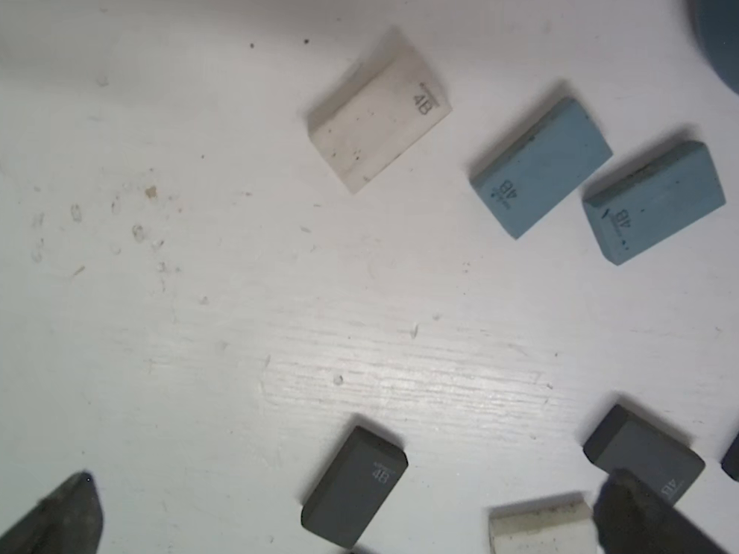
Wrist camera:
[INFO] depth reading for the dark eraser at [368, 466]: 0.200 metres
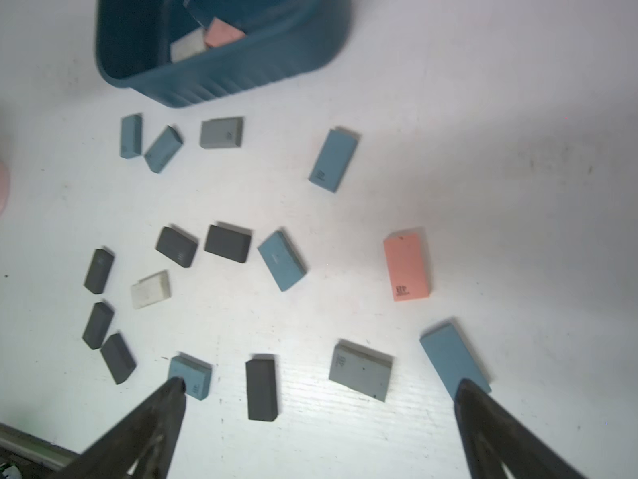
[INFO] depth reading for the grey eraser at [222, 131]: 0.266 metres
